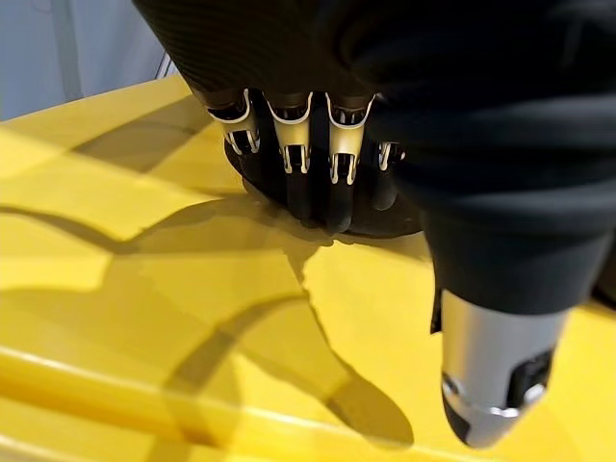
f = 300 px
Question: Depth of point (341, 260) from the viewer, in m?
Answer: 0.15 m

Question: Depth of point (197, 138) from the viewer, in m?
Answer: 0.19 m

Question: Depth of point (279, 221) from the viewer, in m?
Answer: 0.16 m

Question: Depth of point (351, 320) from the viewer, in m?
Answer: 0.12 m

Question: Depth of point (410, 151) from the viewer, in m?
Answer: 0.06 m

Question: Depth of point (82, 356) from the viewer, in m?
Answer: 0.09 m

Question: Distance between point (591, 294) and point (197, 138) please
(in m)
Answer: 0.26 m

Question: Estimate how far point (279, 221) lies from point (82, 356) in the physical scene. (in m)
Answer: 0.10 m

